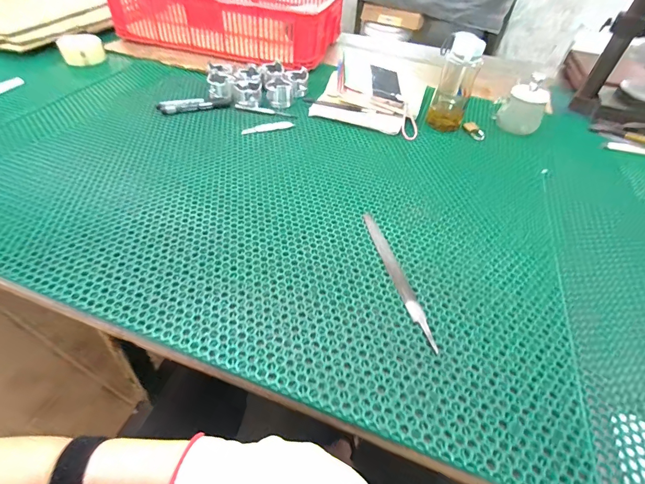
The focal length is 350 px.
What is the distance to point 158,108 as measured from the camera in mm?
739

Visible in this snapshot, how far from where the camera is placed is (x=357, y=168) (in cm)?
66.3

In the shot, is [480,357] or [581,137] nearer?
[480,357]

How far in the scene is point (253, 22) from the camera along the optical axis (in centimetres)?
92.2

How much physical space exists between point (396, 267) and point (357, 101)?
46.9 centimetres

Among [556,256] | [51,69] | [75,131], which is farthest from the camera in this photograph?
[51,69]

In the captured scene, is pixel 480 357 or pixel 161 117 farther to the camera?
pixel 161 117

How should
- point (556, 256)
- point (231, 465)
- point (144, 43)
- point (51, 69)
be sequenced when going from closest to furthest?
point (231, 465)
point (556, 256)
point (51, 69)
point (144, 43)

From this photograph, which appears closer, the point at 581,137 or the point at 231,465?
the point at 231,465

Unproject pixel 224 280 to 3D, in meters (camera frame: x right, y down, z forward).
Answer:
(-0.129, 0.050, 0.459)

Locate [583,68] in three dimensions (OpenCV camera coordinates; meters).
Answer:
(0.779, -0.517, 1.043)

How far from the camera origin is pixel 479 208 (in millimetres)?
605

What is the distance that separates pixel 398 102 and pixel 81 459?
2.619 feet

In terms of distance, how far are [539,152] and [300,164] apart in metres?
0.521

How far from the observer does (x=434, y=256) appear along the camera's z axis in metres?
0.517

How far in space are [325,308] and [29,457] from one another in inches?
11.56

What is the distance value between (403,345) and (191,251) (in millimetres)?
307

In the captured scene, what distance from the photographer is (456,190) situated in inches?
25.04

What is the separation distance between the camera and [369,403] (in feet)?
1.192

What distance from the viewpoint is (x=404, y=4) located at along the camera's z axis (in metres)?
1.997

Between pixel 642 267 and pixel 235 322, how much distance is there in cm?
59.6

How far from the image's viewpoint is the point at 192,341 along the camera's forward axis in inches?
15.56

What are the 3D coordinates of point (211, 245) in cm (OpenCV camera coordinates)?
(-15.7, 0.6, 49.6)
